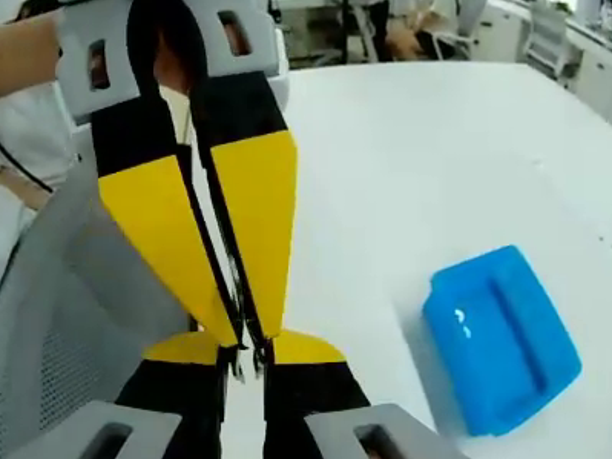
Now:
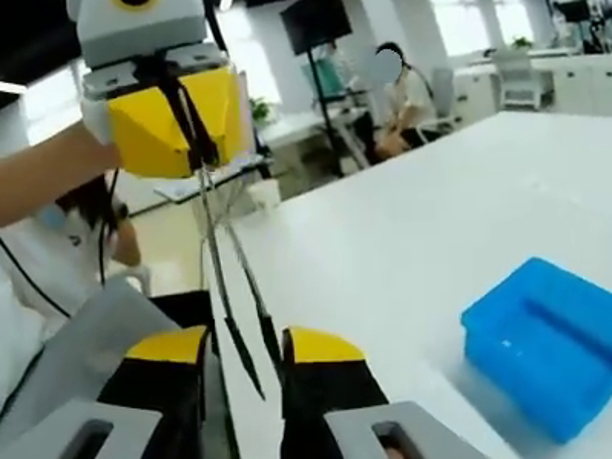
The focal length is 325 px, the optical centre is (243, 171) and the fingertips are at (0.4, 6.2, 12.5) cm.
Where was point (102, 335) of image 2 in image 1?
[80, 220]
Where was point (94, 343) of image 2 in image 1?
[73, 230]
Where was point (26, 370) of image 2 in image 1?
[6, 268]
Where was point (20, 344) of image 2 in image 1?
out of view
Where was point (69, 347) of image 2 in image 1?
[48, 238]
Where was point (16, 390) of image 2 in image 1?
out of view
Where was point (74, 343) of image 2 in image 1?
[52, 234]
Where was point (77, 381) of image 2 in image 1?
[59, 275]
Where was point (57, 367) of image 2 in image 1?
[37, 263]
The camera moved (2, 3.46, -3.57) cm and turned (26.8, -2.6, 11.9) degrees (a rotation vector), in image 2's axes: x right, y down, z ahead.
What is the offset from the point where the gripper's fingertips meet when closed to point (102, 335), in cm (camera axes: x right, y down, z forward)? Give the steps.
Match in image 1: (80, 220)
Lens distortion: too large to triangulate
Depth ≈ 25.7 cm
Right of the camera ≈ -13.3 cm
Down from the camera ≈ 15.4 cm
Offset = (right, down, depth) − fingertips = (-13.3, 15.4, 25.7) − (0.4, 6.2, 12.5) = (-13.7, 9.2, 13.2) cm
Would closing now pinch that exact spot? no
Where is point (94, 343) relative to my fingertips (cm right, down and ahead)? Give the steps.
Match in image 1: (73, 230)
Lens distortion: too large to triangulate
Depth ≈ 24.4 cm
Right of the camera ≈ -13.6 cm
Down from the camera ≈ 15.6 cm
Offset = (right, down, depth) − fingertips = (-13.6, 15.6, 24.4) − (0.4, 6.2, 12.5) = (-14.0, 9.4, 11.9) cm
Would closing now pinch that exact spot? no
